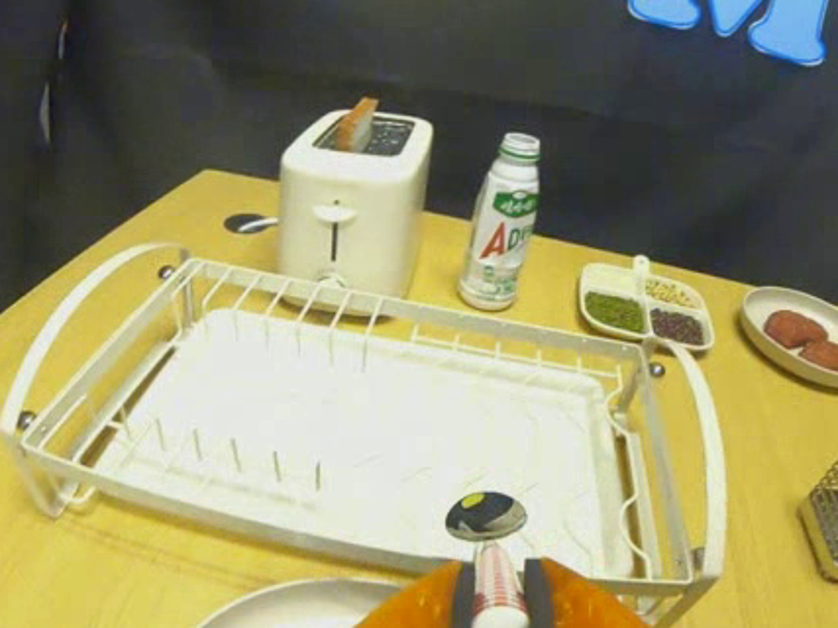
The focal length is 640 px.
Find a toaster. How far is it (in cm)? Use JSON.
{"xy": [354, 201], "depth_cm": 51.2}
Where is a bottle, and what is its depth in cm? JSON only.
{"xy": [503, 220], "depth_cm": 58.7}
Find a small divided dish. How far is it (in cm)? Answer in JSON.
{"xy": [646, 307], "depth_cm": 70.3}
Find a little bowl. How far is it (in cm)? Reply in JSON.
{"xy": [811, 338], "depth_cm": 69.7}
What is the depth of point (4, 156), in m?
0.69
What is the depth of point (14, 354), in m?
0.41
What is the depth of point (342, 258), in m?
0.54
